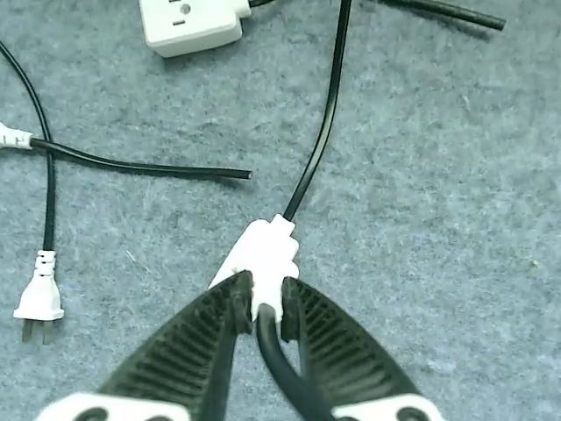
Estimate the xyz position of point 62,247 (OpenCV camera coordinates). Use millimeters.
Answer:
(-132, 21, 231)

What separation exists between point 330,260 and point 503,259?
89 millimetres

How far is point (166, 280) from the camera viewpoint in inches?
8.85

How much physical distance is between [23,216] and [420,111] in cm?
23.4

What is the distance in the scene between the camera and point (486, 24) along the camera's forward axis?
0.664ft

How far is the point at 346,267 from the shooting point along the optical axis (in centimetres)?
21.5

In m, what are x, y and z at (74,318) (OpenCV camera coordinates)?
(-0.125, 0.062, 0.230)

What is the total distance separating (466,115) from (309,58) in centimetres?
8.9

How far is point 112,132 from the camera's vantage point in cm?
22.8

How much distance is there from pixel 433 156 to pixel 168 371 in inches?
6.82

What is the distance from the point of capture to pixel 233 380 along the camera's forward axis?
0.725 feet

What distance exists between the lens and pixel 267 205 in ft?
0.718

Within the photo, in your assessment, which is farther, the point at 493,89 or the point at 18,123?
the point at 18,123

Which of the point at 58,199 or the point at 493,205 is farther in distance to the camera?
the point at 58,199

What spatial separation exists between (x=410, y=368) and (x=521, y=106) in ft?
0.489

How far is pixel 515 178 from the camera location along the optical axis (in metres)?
0.206

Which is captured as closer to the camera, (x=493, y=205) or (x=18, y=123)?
(x=493, y=205)

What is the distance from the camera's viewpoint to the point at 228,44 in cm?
22.1

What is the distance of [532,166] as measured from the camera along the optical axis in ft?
0.673

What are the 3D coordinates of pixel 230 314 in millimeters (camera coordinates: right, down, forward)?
(-16, 28, 107)

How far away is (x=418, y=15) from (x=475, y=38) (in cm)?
3.2
